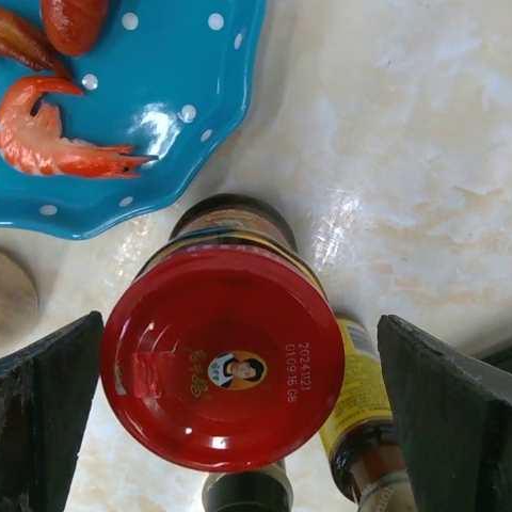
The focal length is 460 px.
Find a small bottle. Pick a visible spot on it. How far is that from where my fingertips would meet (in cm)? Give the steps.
Where the fingertips would meet: pixel (239, 322), depth ~ 14.9 cm
Small bottle: pixel (253, 491), depth ~ 18.4 cm
Forward = object depth - fingertip depth = 18.4 - 14.9 = 3.5 cm
Right of the fingertips ~ 0.4 cm
Down from the fingertips ~ 7.2 cm
Total distance = sqrt(forward**2 + right**2 + down**2) = sqrt(3.5**2 + 0.4**2 + 7.2**2) = 8.0 cm
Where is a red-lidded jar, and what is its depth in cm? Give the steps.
Position in the image: (222, 344)
Opposite edges: (139, 273), (326, 418)
Size in pixels = sqrt((326 - 139)**2 + (418 - 273)**2) = 237 px
True size ~ 6.4 cm
Depth = focal length * true size / size in pixels = 460 * 6.4 / 237 = 12.4 cm
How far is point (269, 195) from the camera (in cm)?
24.5
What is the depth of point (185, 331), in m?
0.118
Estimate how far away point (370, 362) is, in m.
0.207
